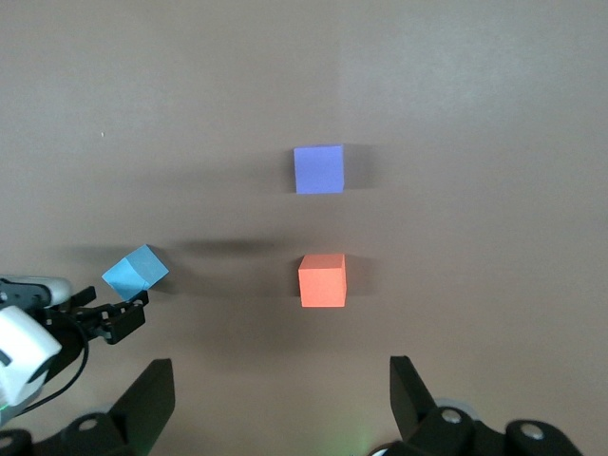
Straight-line distance, the surface at (289,72) to the surface at (51,288): 403 mm.
Along the camera's viewing axis, the surface at (168,355) is 680 mm out.
The surface at (47,243) is at a depth of 644 mm.
Straight-line distance, the surface at (263,257) to the surface at (47,243): 395 mm.
Relative to the camera, the surface at (289,72) sits at a depth of 497 mm.
The distance between the lens and the surface at (277,336) is 631 mm.
Comparing how far the surface at (51,288) and the surface at (263,257) are from the camera, the farther is the surface at (263,257).
